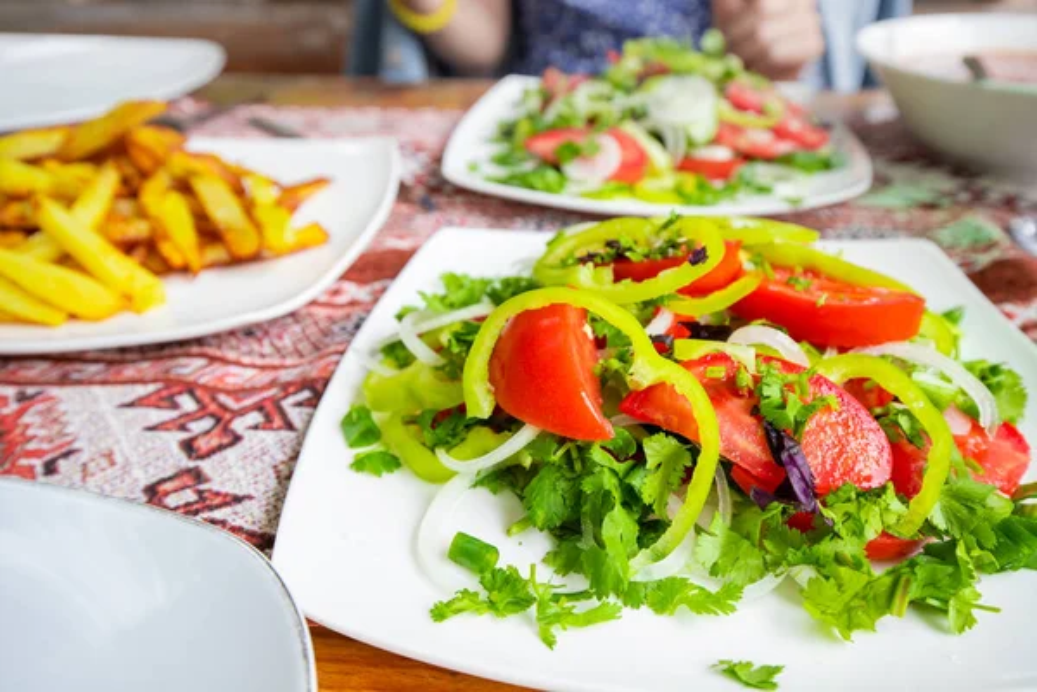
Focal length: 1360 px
What does the red tomato wedge at (747,443) measure across?
[A] 13.3cm
[B] 2.1cm
[C] 7.1cm
[D] 3.8cm
=> D
Ignore everything else; how wide is the sliced green pepper at (640,381)?
[A] 11.5cm
[B] 5.4cm
=> B
will need to grip the french fry at (101,256), how wide is it
[A] 1.4cm
[B] 2.7cm
=> A
Which has the lower depth value, the french fry at (101,256) or the sliced green pepper at (640,381)?
[A] the sliced green pepper
[B] the french fry
=> A
